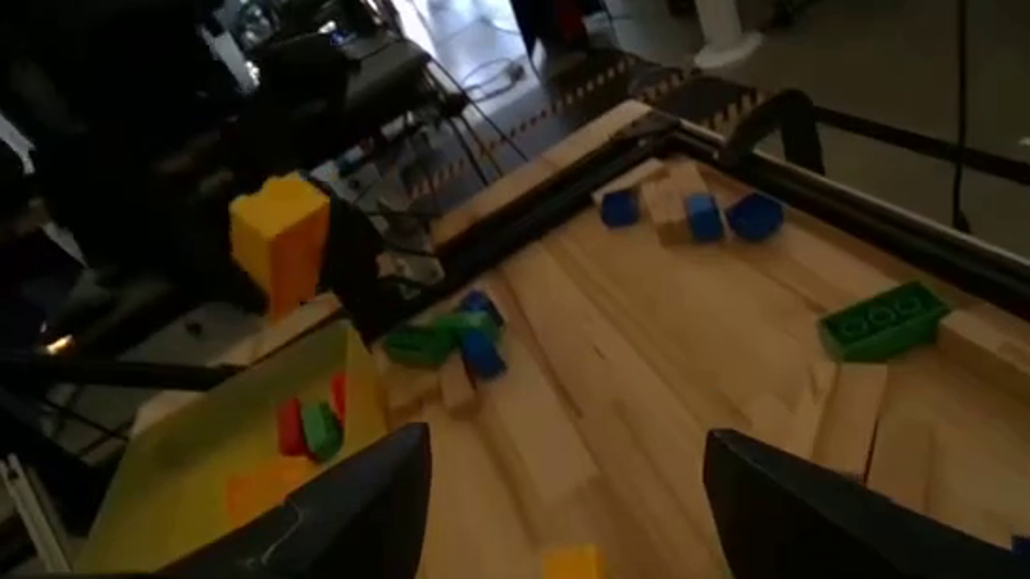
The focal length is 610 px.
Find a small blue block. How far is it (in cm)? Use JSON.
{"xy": [757, 215], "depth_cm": 48.8}
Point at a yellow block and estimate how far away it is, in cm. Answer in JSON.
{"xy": [576, 562], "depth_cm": 34.2}
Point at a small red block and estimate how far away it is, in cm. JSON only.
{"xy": [291, 436], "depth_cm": 53.4}
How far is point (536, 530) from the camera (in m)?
0.393
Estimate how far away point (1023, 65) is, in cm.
179.6
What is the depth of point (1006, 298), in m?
0.350
